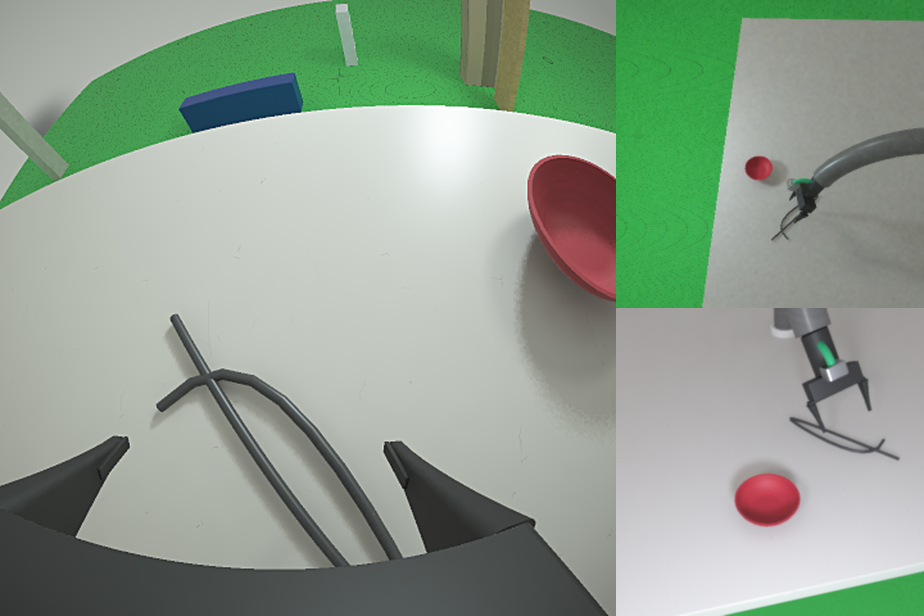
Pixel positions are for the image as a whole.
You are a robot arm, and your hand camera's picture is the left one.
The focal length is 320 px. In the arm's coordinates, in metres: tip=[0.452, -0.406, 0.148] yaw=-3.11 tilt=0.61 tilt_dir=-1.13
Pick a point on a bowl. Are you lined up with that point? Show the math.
Bowl: at (593, 229)
Going straight down, the gripper lands at: (292, 449)
Gap right in the image ≈ 0.223 m
Gap up in the image ≈ 0.111 m
Image right, in the arm's axes = (cos(yaw), sin(yaw)) = (cos(-3.11), sin(-3.11)) = (-1.000, -0.032)
Image up, in the arm's axes = (-sin(yaw), cos(yaw)) = (0.032, -1.000)
Move = gap right · image right + gap up · image up = 0.223 · (-1.000, -0.032) + 0.111 · (0.032, -1.000) = (-0.219, -0.118) m
Target = tip + move = (0.452, -0.406) + (-0.219, -0.118) = (0.233, -0.524) m
Distance to move = √((-0.219)² + (-0.118)²) = 0.249 m
Lined up (within 0.02 m)? 0.249 ≥ 0.02, so no
